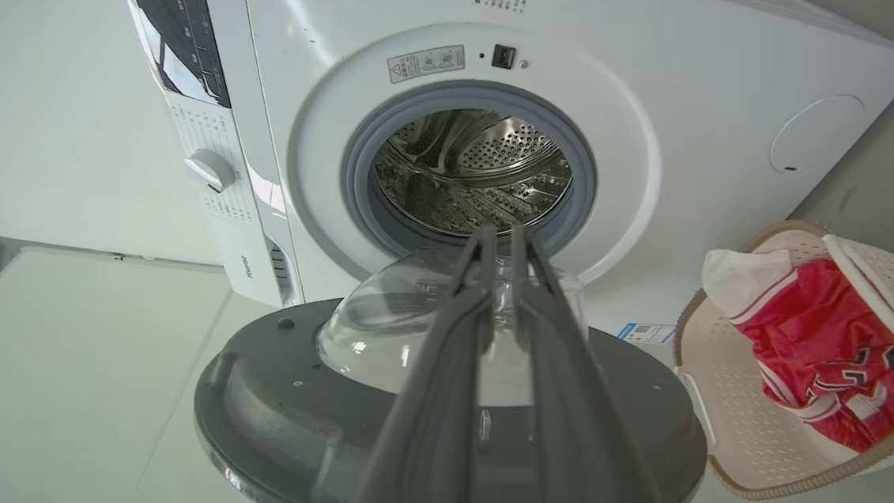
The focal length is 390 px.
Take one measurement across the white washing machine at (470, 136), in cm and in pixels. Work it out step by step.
Actual size ≈ 82.6 cm
Endpoints: (180, 136), (858, 136)
Apparent size = 858 - 180 = 678 px
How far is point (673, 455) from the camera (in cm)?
28.2
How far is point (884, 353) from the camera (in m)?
0.384
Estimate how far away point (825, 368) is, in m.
0.418
